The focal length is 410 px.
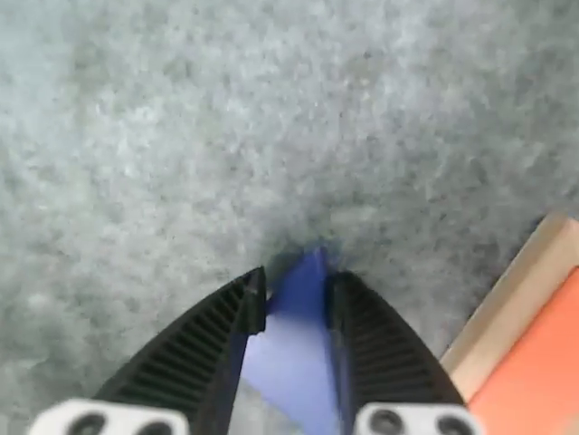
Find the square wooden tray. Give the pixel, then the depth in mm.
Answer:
[510,294], 108 mm

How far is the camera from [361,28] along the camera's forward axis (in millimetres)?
100

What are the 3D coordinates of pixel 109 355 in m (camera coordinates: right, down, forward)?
(-0.061, 0.044, 0.132)

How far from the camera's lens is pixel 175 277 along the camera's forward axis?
123 millimetres

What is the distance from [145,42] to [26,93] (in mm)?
37

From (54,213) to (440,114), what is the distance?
111 mm

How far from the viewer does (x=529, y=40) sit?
0.098m

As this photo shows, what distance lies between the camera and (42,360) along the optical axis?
13.5 centimetres

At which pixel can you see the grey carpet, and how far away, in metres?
[180,109], 0.109 metres

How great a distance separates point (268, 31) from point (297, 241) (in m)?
0.056

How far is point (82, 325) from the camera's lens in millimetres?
130

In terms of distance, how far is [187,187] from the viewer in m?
0.114

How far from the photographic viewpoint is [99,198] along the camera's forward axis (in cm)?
11.7

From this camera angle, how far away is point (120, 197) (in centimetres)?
11.7

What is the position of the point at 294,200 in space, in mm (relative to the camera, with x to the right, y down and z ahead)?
(-1, -5, 113)

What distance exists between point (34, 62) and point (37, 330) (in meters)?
0.082
